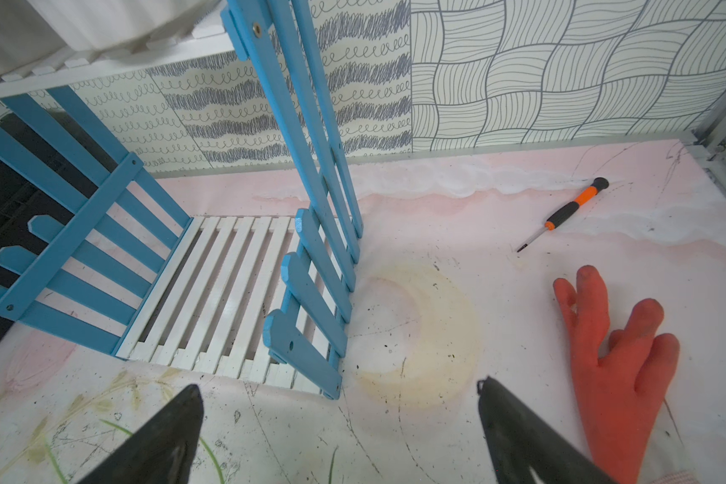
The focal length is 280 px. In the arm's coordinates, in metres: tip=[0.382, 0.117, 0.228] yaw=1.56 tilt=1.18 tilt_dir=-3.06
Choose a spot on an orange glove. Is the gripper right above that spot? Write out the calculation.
Orange glove: at (619, 361)
Spot straight below the gripper: (386, 460)
Error right in the picture ~ 0.194 m
Error up in the picture ~ 0.057 m
Picture right, in the arm's axes = (cos(yaw), sin(yaw)) = (cos(1.56), sin(1.56)) = (0.011, 1.000)
Picture up, in the arm's axes = (-sin(yaw), cos(yaw)) = (-1.000, 0.011)
Move = error right * picture right + error up * picture up = 0.194 * (0.011, 1.000) + 0.057 * (-1.000, 0.011) = (-0.055, 0.195) m
Target = tip + move = (0.382, 0.117) + (-0.055, 0.195) = (0.327, 0.312) m
Distance to move = sqrt((-0.055)**2 + 0.195**2) = 0.203 m
Lined up (within 0.02 m)? 0.203 >= 0.02, so no
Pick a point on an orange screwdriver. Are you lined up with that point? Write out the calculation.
Orange screwdriver: at (566, 213)
Spot straight below the gripper: (386, 460)
Error right in the picture ~ 0.235 m
Error up in the picture ~ 0.218 m
Picture right, in the arm's axes = (cos(yaw), sin(yaw)) = (cos(1.56), sin(1.56)) = (0.011, 1.000)
Picture up, in the arm's axes = (-sin(yaw), cos(yaw)) = (-1.000, 0.011)
Move = error right * picture right + error up * picture up = 0.235 * (0.011, 1.000) + 0.218 * (-1.000, 0.011) = (-0.215, 0.237) m
Target = tip + move = (0.382, 0.117) + (-0.215, 0.237) = (0.167, 0.354) m
Distance to move = sqrt((-0.215)**2 + 0.237**2) = 0.320 m
Lined up (within 0.02 m)? 0.320 >= 0.02, so no
